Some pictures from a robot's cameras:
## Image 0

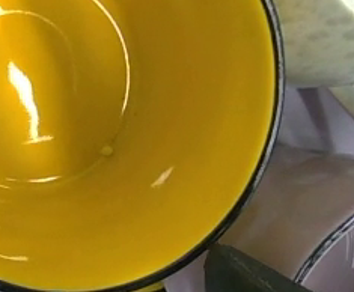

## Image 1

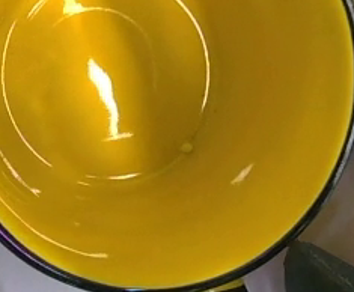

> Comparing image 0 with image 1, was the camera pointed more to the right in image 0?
Yes.
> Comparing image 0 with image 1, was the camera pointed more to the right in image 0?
Yes.
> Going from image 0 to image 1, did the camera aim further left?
Yes.
